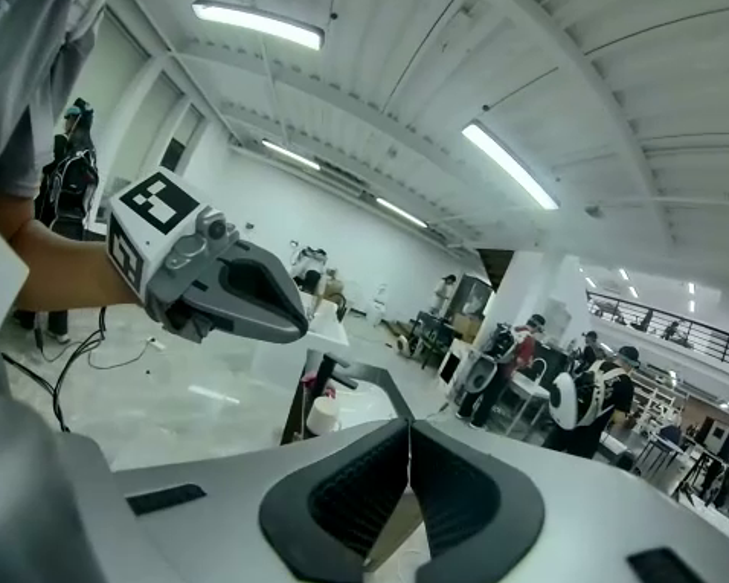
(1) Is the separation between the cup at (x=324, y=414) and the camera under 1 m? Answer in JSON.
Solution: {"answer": true}
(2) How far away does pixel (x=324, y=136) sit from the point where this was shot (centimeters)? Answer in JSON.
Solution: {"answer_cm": 355.6}
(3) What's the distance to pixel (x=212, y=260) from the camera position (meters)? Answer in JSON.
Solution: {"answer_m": 0.204}
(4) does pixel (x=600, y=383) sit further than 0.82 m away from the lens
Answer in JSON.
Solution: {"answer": true}
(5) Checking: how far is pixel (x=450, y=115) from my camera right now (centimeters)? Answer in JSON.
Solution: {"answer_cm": 181.3}
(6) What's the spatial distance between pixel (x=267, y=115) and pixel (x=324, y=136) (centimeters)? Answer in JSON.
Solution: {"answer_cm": 113.3}
